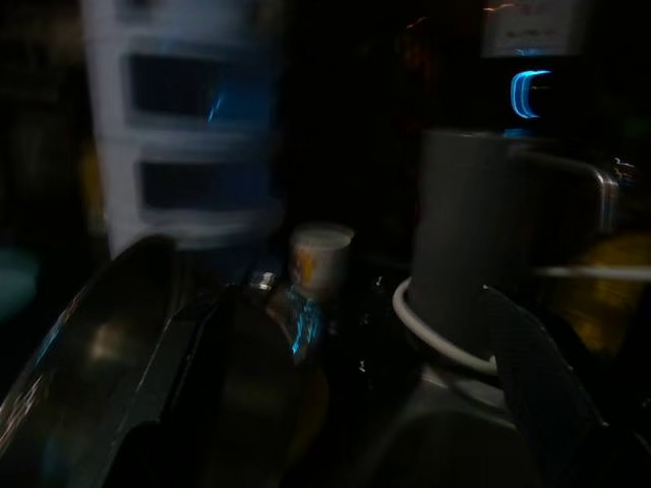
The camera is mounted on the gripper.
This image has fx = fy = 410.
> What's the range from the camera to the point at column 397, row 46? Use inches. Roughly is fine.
20 inches
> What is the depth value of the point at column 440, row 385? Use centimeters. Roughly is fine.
44 centimeters
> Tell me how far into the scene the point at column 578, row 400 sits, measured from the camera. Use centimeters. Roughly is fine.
7 centimeters
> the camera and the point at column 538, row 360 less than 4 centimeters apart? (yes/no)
no
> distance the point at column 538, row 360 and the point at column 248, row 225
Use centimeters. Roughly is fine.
43 centimeters
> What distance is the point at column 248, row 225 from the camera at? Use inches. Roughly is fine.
19 inches
